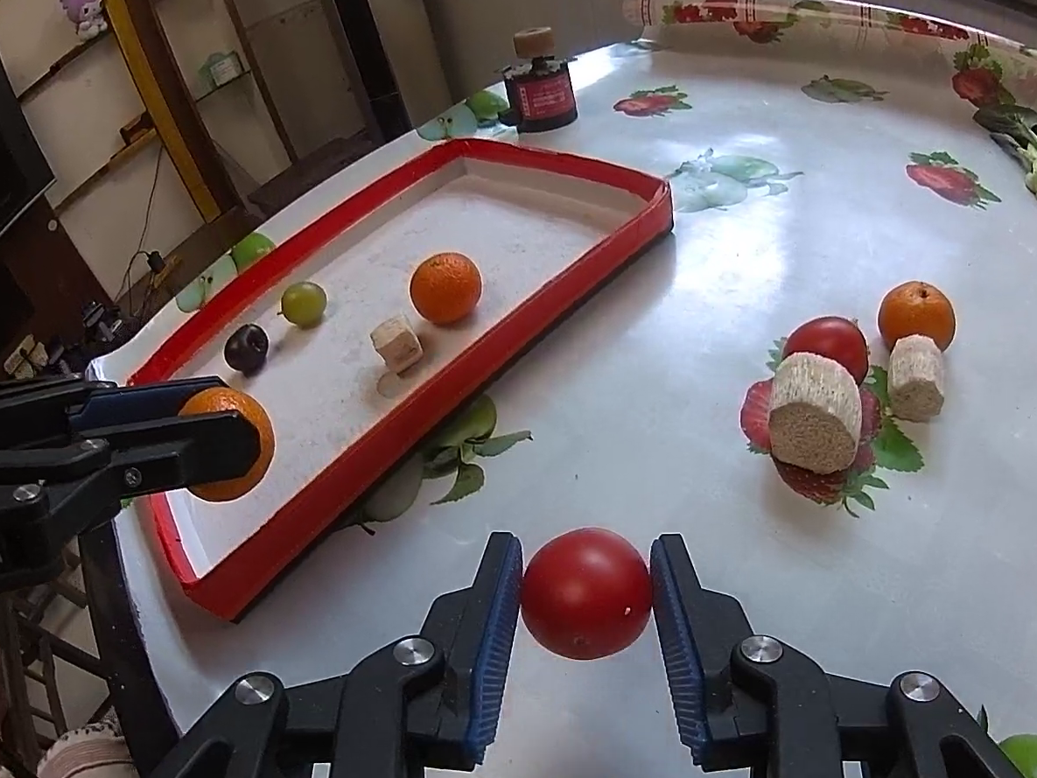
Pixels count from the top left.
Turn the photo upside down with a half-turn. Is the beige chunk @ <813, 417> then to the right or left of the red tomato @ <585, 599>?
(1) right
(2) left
(2) left
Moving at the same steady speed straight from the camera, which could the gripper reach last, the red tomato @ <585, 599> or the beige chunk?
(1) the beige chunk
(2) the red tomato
(1) the beige chunk
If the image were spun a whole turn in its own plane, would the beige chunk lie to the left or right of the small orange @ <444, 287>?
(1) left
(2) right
(2) right
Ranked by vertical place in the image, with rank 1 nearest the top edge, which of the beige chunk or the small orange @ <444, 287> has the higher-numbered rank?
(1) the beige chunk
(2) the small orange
(1) the beige chunk
